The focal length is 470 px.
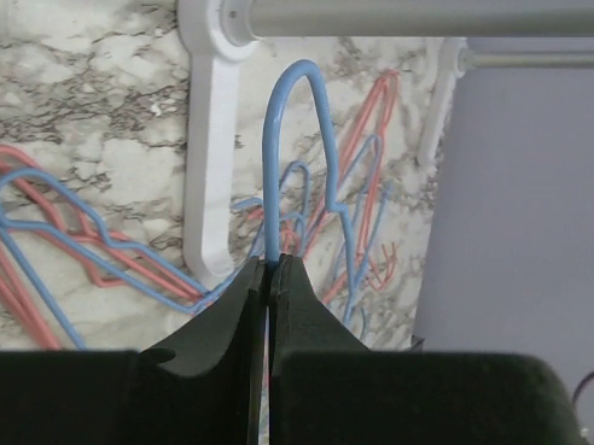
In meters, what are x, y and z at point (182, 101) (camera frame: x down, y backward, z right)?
(-0.082, -0.318, -0.077)

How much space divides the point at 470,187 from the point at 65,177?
0.737 meters

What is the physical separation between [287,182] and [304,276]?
0.327 metres

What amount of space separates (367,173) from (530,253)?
0.400 m

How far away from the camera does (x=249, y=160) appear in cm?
39.0

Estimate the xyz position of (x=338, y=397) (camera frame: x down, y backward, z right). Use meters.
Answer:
(0.012, -0.032, 0.003)

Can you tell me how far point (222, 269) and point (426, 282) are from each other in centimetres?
64.9

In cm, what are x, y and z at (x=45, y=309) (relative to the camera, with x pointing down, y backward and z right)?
(4.9, -27.0, -14.4)

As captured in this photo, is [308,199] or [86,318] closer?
[86,318]

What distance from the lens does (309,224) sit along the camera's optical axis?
0.490 meters

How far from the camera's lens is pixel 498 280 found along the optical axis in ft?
2.768

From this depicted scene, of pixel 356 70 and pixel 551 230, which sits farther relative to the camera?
pixel 551 230

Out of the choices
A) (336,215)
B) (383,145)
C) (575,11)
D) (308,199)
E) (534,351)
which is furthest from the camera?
(534,351)

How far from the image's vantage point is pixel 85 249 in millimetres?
279

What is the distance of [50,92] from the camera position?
24.2cm

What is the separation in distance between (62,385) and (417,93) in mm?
691

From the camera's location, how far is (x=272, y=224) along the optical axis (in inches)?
5.76

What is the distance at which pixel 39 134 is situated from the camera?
0.243m

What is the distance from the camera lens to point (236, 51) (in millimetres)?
308

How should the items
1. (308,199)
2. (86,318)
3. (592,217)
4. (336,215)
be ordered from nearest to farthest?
(86,318)
(308,199)
(336,215)
(592,217)

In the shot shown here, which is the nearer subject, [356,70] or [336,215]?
[356,70]

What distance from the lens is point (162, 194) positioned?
32.1cm

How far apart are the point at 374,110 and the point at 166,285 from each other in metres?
0.348
